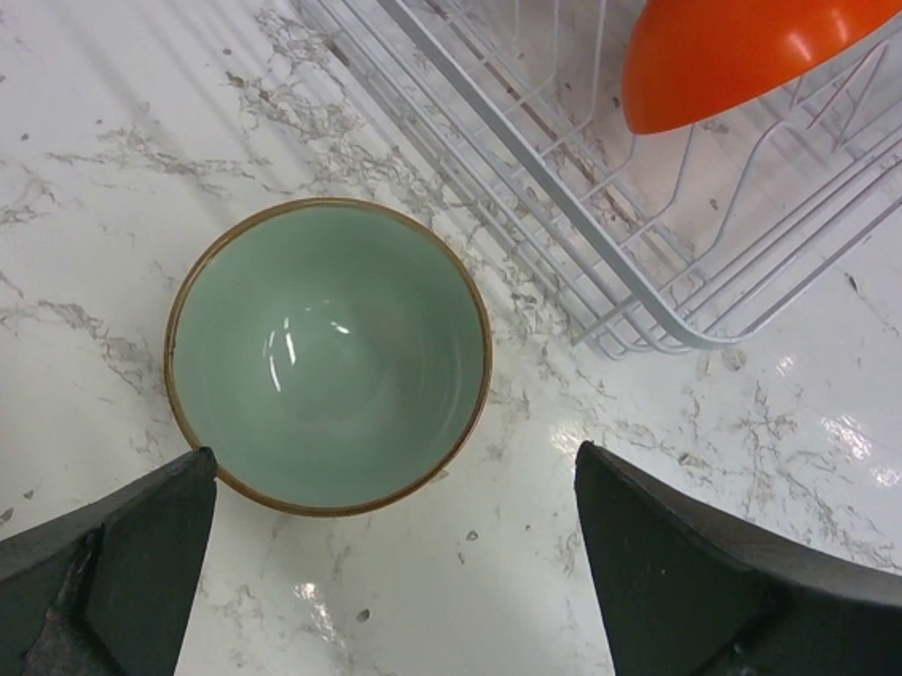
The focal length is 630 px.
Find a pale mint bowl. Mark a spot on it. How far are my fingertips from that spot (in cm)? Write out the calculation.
Where the fingertips would meet: pixel (394, 462), depth ≈ 14.9 cm
Pale mint bowl: pixel (329, 354), depth ≈ 27.7 cm
Ahead = object depth − fingertip depth = 27.7 − 14.9 = 12.8 cm
Right of the fingertips ≈ -3.0 cm
Down from the fingertips ≈ -3.2 cm
Distance = √(ahead² + right² + down²) = √(12.8² + (-3.0)² + (-3.2)²) = 13.5 cm
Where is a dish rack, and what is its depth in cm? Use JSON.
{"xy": [647, 255], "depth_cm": 33.0}
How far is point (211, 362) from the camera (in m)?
0.241
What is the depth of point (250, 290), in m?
0.251
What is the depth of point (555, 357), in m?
0.318
